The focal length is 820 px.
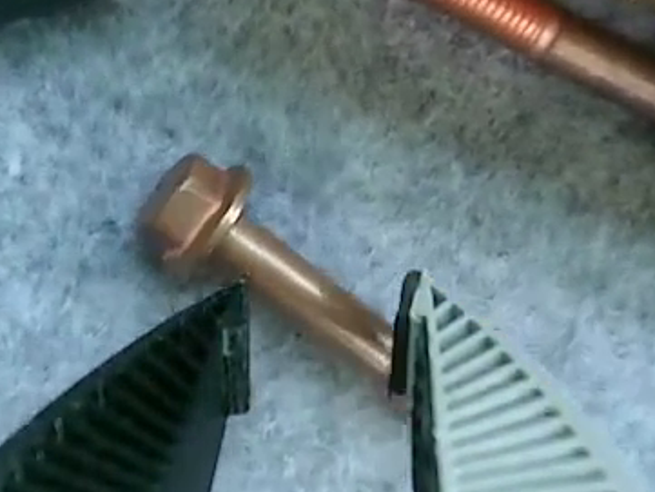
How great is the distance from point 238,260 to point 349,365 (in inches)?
1.08

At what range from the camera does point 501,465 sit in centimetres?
9.1

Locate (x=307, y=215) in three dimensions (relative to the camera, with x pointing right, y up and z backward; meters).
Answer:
(-0.003, 0.005, -0.133)

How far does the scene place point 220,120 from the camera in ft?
0.416

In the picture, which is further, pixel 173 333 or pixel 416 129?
pixel 416 129

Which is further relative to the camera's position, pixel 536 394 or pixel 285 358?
pixel 285 358

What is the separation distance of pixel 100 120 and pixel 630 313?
0.098m

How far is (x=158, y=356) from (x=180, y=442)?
0.015 meters

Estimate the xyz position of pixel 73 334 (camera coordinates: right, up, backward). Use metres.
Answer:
(-0.039, -0.014, -0.126)

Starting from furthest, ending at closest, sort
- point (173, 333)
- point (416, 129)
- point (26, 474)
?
point (416, 129) > point (173, 333) > point (26, 474)

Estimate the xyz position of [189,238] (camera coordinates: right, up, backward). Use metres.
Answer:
(-0.020, 0.001, -0.120)

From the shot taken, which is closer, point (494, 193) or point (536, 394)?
point (536, 394)

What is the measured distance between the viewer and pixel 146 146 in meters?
0.124

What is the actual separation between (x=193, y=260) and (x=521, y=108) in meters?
0.061

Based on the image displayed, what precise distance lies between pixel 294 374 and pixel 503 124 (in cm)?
5.5

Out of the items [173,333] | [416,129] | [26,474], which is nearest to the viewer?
[26,474]

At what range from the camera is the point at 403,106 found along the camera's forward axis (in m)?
0.134

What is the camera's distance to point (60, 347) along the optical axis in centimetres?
12.6

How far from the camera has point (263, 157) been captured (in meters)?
0.129

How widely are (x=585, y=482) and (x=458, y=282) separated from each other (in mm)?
55

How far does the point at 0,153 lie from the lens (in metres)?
0.119

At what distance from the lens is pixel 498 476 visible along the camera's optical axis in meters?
0.089

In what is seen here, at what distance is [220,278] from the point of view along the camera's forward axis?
131 millimetres
